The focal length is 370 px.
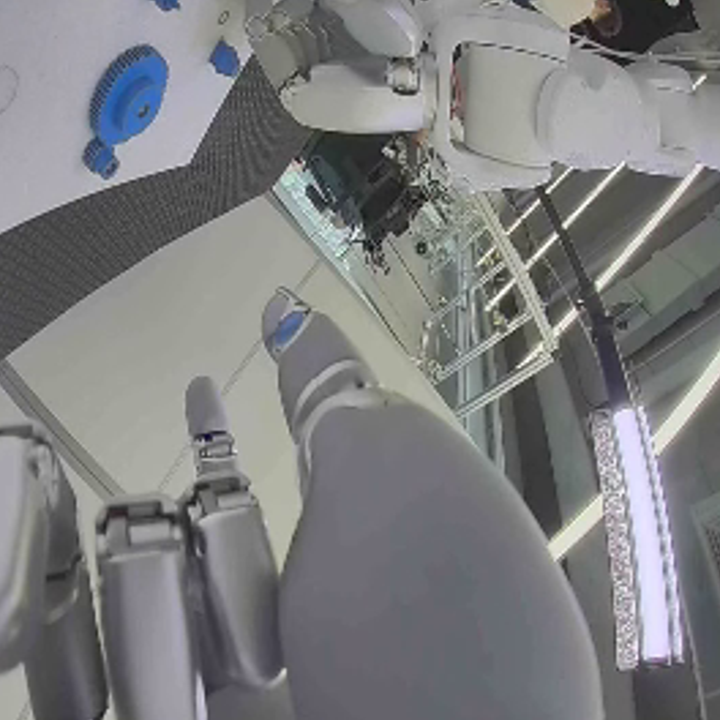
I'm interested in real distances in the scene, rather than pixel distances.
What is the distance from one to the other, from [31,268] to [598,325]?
87.6cm

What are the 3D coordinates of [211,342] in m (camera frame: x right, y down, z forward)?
(-0.512, -0.061, 1.223)

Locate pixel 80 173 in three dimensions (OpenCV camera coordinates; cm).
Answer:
(-20.0, -12.3, 21.8)

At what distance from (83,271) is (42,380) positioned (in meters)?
0.671

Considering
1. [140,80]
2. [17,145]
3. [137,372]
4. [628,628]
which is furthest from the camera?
[137,372]

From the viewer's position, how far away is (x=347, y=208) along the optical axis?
7.154 ft

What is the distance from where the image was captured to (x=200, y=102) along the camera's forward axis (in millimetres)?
306

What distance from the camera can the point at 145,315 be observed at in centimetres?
102.1

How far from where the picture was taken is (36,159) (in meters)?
0.167

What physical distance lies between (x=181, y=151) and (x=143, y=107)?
144mm

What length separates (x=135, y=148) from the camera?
26.5 centimetres

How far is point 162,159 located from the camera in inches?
12.63

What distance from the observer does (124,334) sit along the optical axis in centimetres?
95.4

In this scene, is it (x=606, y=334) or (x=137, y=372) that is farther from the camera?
(x=137, y=372)

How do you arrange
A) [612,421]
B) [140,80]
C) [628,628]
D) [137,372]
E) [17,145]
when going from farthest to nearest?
[137,372]
[612,421]
[628,628]
[140,80]
[17,145]

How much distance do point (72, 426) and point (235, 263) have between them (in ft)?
2.403

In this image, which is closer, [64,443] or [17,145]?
[17,145]

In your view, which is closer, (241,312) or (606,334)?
(606,334)

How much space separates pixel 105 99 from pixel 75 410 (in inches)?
35.01

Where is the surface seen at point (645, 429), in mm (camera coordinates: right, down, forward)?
(503, 71, 544)

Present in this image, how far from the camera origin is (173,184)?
1.249 ft

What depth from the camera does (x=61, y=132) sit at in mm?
173

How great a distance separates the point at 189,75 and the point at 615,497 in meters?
0.731
